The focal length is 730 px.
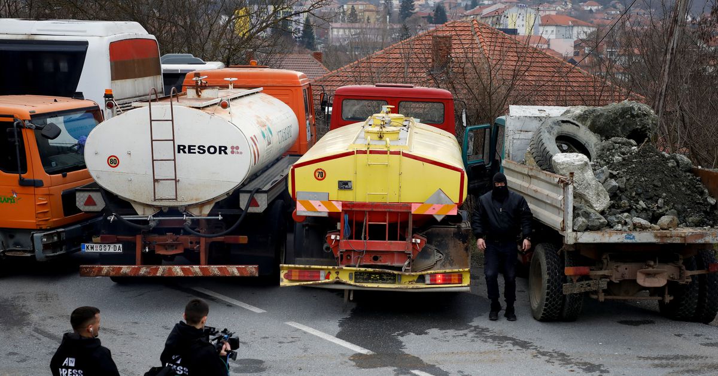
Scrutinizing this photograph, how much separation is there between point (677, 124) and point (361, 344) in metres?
7.75

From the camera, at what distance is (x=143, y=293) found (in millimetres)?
9266

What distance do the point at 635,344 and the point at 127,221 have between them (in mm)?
5678

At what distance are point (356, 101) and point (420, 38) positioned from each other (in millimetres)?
5466

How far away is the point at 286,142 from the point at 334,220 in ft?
9.06

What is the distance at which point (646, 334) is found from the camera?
7.73 m

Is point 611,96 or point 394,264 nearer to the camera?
point 394,264

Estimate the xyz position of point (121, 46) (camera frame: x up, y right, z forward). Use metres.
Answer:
(2.35, -3.96, 12.14)

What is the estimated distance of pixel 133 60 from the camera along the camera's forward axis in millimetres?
12562

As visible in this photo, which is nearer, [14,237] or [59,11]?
[14,237]

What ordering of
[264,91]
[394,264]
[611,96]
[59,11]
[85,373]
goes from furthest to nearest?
[59,11]
[611,96]
[264,91]
[394,264]
[85,373]

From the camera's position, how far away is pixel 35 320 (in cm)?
811

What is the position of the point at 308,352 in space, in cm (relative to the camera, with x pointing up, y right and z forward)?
(-162, -50, 720)

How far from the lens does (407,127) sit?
9.41 m

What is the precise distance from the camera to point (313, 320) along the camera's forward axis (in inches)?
325

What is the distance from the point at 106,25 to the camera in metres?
11.9

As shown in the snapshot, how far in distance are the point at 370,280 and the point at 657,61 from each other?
32.0ft

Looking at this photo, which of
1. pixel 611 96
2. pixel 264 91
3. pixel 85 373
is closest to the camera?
pixel 85 373

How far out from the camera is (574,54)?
1819cm

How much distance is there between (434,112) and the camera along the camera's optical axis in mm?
11258

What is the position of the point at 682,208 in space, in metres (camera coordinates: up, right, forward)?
(-0.21, 3.44, 7.77)

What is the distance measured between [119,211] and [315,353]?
3076mm

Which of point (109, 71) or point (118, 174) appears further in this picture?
point (109, 71)
